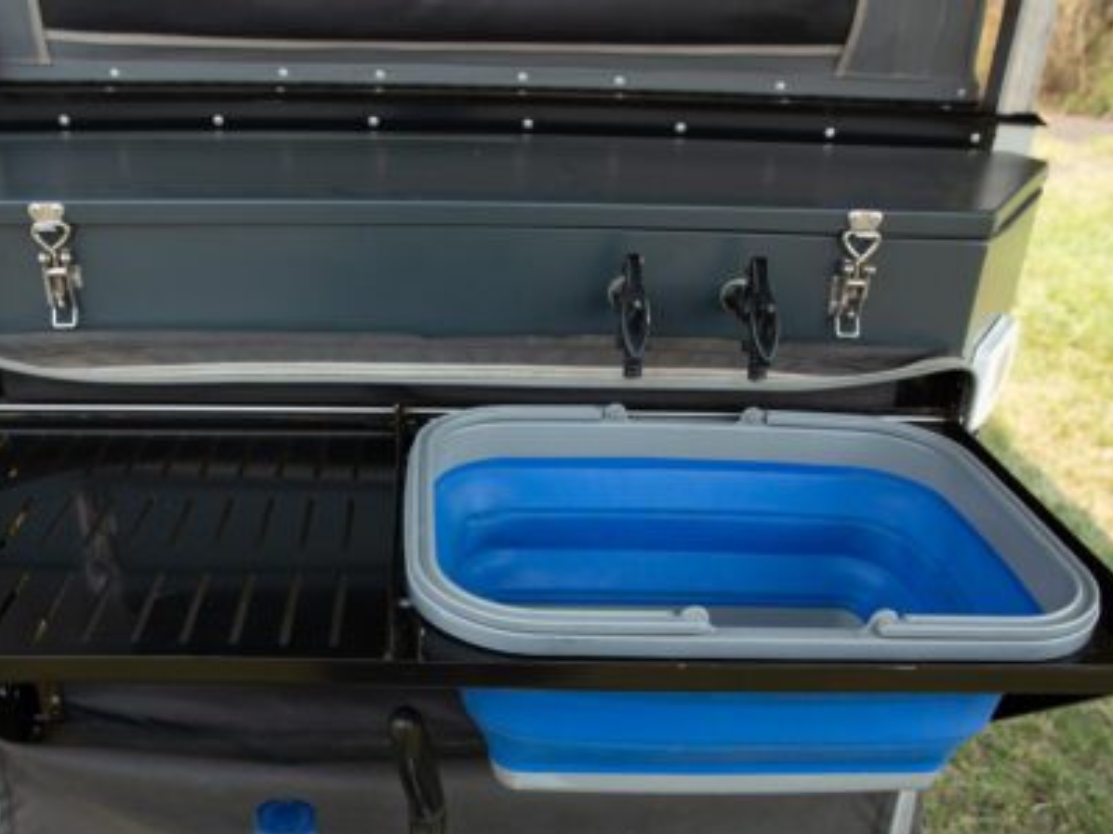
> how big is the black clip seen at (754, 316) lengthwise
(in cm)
Roughly 7.3 cm
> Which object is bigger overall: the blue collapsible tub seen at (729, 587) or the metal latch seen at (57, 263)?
The blue collapsible tub
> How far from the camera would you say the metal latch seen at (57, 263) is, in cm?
Roughly 95.7 cm
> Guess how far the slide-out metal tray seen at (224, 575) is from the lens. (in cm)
Roughly 89.3 cm
